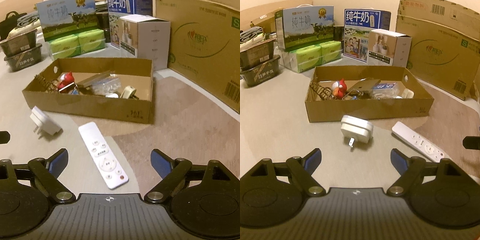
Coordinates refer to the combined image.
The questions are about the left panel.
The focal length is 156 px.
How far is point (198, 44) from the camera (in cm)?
37.0
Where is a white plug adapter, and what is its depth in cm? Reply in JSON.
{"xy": [45, 122], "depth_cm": 29.4}
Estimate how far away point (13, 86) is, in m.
0.530
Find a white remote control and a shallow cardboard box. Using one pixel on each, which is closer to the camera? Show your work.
White remote control: pixel (104, 155), depth ≈ 27.6 cm
Shallow cardboard box: pixel (89, 105), depth ≈ 34.1 cm
Comparison: 27.6 < 34.1
Answer: white remote control
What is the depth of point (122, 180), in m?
0.244
